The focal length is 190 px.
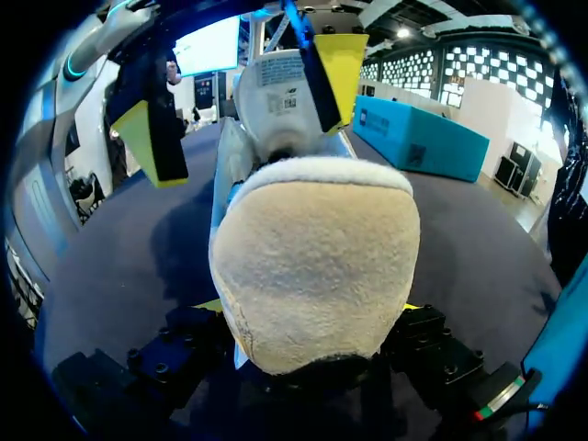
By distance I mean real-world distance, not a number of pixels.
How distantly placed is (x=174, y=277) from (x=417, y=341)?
18.7cm

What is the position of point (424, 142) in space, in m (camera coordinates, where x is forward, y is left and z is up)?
(0.324, -0.245, 0.174)

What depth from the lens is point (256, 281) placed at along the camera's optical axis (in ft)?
0.16

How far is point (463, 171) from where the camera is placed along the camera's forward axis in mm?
367

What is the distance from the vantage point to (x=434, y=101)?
4504 mm

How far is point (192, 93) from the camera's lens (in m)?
2.88

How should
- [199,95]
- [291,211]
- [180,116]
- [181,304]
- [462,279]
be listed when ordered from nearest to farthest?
1. [291,211]
2. [181,304]
3. [462,279]
4. [180,116]
5. [199,95]

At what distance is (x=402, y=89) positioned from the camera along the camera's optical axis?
478.0 cm

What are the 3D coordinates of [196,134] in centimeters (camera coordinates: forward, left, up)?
(59.3, 42.6, 35.0)

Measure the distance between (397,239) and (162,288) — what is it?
0.18m

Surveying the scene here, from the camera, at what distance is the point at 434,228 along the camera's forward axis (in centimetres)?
21.9

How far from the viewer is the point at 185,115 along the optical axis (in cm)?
280.1

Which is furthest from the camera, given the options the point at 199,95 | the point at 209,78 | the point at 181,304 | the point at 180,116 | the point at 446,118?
the point at 199,95

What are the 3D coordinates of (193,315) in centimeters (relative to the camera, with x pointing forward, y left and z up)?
(6.5, 4.8, -3.8)

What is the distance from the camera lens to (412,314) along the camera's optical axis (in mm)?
70

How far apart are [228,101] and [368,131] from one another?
8.222ft

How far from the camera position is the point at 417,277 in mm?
160

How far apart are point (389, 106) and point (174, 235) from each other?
479mm

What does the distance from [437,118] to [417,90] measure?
7244 millimetres

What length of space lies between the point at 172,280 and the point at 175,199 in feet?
0.51

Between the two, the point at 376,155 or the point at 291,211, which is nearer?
the point at 291,211

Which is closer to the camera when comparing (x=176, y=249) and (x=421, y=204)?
(x=176, y=249)

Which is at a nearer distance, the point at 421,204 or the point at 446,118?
the point at 421,204
